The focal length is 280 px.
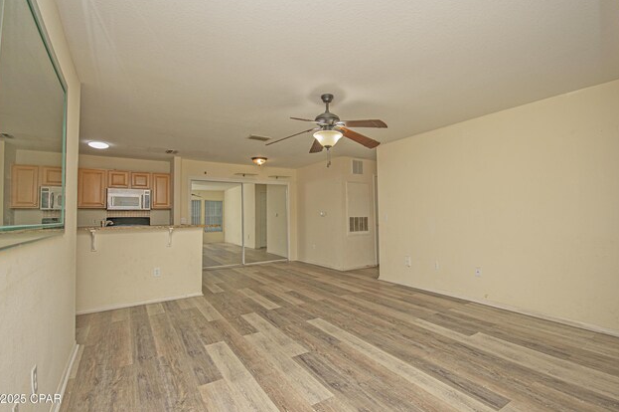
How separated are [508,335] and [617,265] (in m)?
1.26

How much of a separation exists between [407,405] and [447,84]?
108 inches

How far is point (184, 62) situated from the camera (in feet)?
7.64

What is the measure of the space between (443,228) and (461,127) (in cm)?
146

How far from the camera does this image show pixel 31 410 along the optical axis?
1.26m

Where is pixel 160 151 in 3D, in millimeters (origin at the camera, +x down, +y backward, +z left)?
(-1046, -5417, 2879)

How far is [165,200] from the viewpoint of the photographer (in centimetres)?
589

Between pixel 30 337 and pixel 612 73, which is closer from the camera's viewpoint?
pixel 30 337

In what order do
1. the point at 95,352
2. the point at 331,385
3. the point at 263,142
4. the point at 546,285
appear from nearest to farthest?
the point at 331,385 < the point at 95,352 < the point at 546,285 < the point at 263,142

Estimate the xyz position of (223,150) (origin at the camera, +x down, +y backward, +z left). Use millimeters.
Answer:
(-1056, -5377, 1656)

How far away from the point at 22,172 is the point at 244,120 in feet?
9.44

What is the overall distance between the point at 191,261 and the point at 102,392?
7.98 ft

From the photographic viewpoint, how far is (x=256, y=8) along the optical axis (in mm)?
1734

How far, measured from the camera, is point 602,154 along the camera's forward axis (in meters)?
2.82

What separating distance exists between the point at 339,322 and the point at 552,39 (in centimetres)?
308

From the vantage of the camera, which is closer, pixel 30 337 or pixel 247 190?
pixel 30 337

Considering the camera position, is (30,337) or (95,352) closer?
(30,337)

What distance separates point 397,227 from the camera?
492 centimetres

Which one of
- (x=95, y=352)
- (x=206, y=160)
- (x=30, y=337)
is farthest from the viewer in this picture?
(x=206, y=160)

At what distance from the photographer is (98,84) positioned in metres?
2.68

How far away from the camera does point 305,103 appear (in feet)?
10.4

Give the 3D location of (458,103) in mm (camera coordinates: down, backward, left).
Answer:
(-1180, -3271, -1726)

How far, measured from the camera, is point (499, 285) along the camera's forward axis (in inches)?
141
